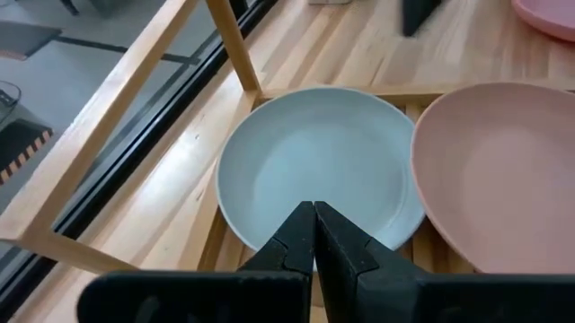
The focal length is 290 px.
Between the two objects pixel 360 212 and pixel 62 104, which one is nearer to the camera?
pixel 360 212

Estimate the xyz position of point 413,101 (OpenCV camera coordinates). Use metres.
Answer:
(0.140, -0.070, 0.327)

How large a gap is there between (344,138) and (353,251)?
0.258 meters

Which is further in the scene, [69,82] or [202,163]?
[69,82]

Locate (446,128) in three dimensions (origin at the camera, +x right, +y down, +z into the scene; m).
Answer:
(0.145, -0.032, 0.267)

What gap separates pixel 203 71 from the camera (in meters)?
0.430

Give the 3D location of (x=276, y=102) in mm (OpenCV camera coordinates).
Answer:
(-15, -67, 320)

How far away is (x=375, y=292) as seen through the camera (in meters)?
0.050

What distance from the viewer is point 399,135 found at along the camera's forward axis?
0.968 ft

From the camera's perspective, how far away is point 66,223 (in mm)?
318

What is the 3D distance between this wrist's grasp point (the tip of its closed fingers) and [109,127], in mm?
126

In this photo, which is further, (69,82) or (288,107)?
(69,82)

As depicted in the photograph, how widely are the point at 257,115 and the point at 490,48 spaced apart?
0.991ft

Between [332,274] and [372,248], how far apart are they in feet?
0.046

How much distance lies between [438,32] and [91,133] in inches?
16.77

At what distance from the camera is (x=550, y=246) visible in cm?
21.8

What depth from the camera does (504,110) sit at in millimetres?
276

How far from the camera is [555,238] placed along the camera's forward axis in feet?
0.722

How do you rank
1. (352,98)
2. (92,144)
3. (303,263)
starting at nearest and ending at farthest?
1. (303,263)
2. (92,144)
3. (352,98)

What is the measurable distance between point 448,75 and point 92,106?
0.363 meters

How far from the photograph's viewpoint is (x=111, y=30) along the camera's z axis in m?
2.623

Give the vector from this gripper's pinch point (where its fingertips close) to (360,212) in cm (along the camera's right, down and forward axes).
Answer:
(5.4, 2.5, 15.3)

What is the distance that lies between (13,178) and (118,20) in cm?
176.0

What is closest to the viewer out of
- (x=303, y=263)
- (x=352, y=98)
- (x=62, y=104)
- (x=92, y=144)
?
(x=303, y=263)

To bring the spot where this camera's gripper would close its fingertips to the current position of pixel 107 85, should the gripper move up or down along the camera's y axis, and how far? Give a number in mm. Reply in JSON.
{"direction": "up", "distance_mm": 65}

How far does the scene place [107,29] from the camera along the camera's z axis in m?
2.657

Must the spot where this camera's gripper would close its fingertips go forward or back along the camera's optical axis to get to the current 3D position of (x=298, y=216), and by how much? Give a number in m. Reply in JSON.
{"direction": "back", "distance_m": 0.021}
